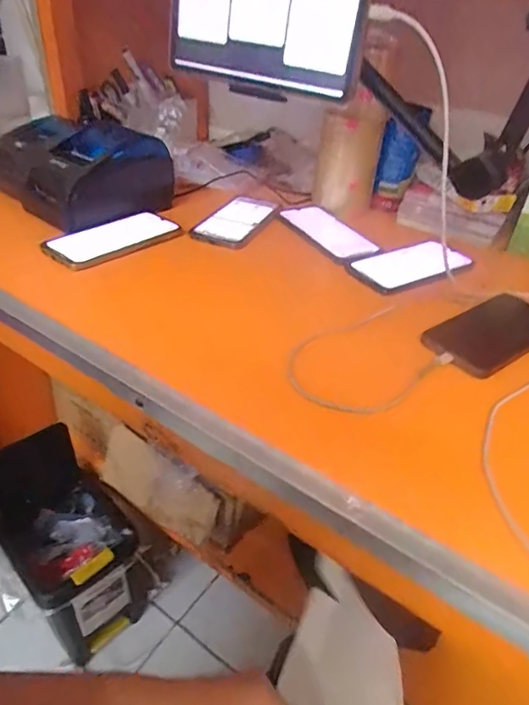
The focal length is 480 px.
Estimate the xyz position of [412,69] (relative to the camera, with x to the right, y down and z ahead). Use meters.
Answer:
(0.211, -0.404, 0.686)

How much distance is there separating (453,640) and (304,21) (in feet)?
2.947

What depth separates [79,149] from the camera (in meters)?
0.672

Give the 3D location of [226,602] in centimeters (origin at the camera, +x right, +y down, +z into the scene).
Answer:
(-8.6, 57.1, 110.1)

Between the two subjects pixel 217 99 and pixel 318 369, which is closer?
pixel 318 369

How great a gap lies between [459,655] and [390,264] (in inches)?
24.94

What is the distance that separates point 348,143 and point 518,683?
84.7 centimetres

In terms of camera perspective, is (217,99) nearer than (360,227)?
No

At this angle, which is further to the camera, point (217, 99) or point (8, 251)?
point (217, 99)

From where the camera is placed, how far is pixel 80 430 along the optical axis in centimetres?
101.6

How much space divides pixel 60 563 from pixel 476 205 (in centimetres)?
93.0

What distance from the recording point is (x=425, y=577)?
307mm

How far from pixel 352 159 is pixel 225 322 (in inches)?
15.24

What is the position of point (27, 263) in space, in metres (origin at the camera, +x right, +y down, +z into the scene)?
(-0.447, -0.169, 0.907)

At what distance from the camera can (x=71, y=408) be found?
998mm

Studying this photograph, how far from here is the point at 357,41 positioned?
0.482 metres

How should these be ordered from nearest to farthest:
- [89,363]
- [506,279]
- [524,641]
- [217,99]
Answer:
[524,641] < [89,363] < [506,279] < [217,99]

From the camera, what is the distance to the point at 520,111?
1.467 ft

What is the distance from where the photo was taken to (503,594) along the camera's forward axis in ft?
0.929

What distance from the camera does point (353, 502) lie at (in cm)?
32.6

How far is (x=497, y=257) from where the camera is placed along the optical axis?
0.724 metres

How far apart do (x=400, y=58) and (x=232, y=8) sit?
0.824 ft

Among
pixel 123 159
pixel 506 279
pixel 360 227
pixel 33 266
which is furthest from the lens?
pixel 33 266
